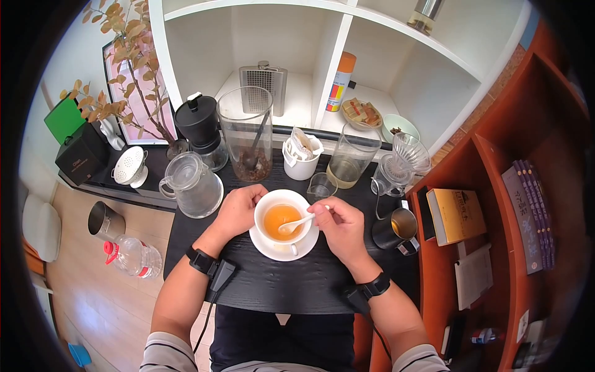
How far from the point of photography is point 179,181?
0.318 m

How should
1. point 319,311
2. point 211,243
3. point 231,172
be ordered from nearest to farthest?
point 211,243 < point 319,311 < point 231,172

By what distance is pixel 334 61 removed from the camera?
0.954ft

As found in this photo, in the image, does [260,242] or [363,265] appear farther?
[260,242]

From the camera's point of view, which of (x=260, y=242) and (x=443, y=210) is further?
(x=443, y=210)

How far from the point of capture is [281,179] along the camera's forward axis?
0.461 meters

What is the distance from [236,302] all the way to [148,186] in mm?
890

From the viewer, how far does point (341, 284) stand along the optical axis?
0.363m

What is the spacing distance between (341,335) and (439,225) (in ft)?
1.368

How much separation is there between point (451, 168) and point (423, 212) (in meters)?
0.174

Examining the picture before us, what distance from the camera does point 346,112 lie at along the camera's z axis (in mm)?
516

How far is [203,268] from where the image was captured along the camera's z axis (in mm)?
283

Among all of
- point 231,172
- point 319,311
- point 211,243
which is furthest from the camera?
point 231,172

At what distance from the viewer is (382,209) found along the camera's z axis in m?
0.457

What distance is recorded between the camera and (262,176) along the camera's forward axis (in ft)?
1.449

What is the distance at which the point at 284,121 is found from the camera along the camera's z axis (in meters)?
0.517

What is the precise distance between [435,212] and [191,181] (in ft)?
2.076

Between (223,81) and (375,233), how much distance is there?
710mm

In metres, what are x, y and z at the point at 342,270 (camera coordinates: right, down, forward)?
(0.070, 0.166, 0.377)

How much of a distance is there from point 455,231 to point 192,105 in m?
0.739

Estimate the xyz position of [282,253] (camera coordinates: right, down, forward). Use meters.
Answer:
(-0.052, 0.120, 0.358)

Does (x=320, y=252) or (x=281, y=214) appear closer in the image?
(x=281, y=214)

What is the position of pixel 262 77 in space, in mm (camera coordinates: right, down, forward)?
(-117, -287, 405)
